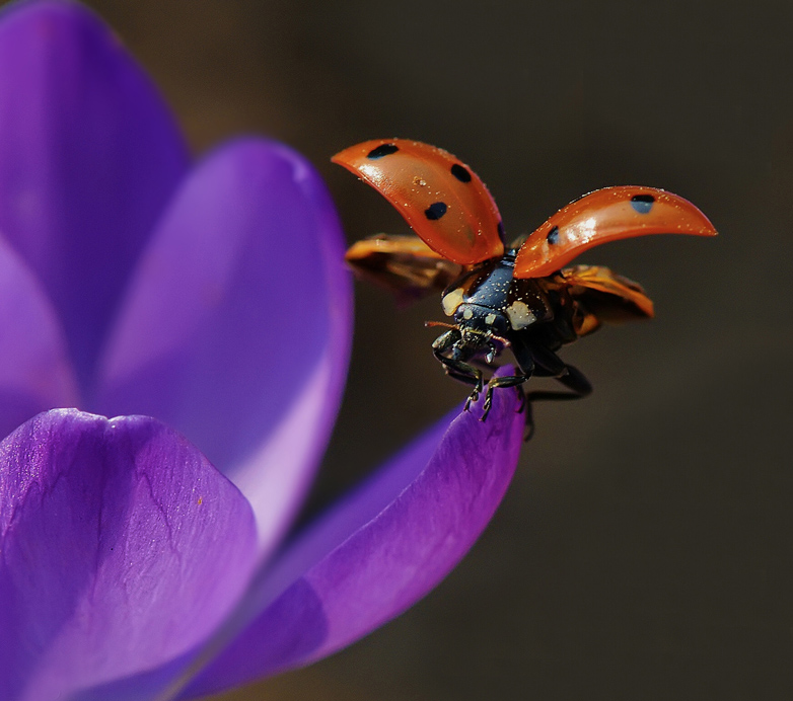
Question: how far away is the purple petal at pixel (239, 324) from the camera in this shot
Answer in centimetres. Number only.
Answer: 6.5

